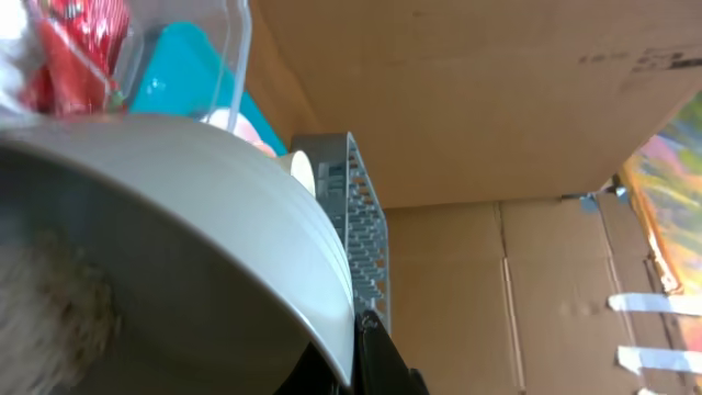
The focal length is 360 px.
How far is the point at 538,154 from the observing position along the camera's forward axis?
91.8cm

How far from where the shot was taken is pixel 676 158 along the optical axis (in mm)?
1132

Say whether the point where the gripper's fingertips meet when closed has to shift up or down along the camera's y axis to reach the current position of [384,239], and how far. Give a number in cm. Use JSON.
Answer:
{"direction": "down", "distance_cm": 8.3}

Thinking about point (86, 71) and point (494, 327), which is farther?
point (494, 327)

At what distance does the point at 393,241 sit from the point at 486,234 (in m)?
0.315

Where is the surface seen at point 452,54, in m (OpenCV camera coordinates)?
(0.179, -0.257, 0.632)

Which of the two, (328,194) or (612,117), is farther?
(612,117)

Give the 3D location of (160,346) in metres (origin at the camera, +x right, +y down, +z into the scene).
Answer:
(-0.073, 0.056, 0.134)

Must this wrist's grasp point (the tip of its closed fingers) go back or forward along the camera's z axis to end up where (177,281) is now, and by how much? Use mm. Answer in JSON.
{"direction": "forward", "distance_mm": 36}

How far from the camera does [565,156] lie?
0.928 metres

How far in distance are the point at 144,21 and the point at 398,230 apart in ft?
3.467

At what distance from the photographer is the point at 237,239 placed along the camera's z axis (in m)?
0.064

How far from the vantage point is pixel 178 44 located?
344mm

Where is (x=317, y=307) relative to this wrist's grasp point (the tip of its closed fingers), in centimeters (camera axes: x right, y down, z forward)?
(-0.6, -1.2, -2.5)

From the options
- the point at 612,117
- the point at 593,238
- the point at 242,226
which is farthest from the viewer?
the point at 593,238

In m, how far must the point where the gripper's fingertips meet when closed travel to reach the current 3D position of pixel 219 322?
0.064

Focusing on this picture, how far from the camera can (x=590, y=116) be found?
780 millimetres

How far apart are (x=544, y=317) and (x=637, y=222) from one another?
430mm

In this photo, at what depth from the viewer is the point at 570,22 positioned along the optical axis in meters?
0.567

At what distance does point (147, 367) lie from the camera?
0.129m

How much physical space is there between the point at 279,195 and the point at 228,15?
9.42 inches

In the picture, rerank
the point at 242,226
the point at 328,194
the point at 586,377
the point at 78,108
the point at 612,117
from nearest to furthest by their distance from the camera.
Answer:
1. the point at 242,226
2. the point at 78,108
3. the point at 328,194
4. the point at 612,117
5. the point at 586,377

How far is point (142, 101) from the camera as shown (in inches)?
11.53

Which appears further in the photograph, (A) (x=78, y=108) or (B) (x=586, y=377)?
(B) (x=586, y=377)

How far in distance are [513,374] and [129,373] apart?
114.9 cm

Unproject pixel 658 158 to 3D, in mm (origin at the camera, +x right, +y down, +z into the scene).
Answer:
(996, -130, 1145)

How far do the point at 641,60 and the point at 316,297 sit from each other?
81.4 centimetres
